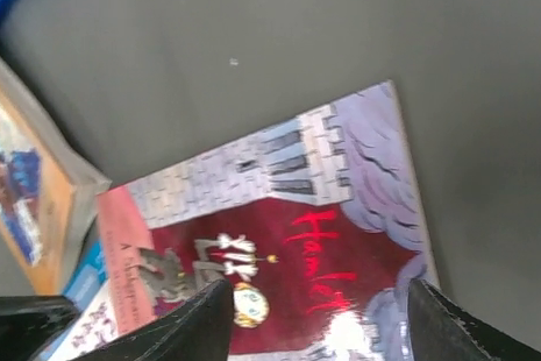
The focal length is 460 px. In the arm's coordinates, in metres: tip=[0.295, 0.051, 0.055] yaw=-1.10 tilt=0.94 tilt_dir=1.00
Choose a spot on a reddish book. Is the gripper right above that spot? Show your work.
Reddish book: pixel (301, 211)
Spot straight below the gripper: (373, 270)
Error right in the picture ≈ -0.033 m
Error up in the picture ≈ 0.021 m
Picture right, in the arm's axes = (cos(yaw), sin(yaw)) = (cos(-1.10), sin(-1.10)) = (0.454, -0.891)
Picture up, in the arm's axes = (-sin(yaw), cos(yaw)) = (0.891, 0.454)
Move = error right · picture right + error up · picture up = -0.033 · (0.454, -0.891) + 0.021 · (0.891, 0.454) = (0.004, 0.039) m
Goal = tip + move = (0.295, 0.051) + (0.004, 0.039) = (0.299, 0.090) m
Length of the move = √(0.004² + 0.039²) = 0.039 m
Lined up (within 0.02 m)? 0.039 ≥ 0.02, so no
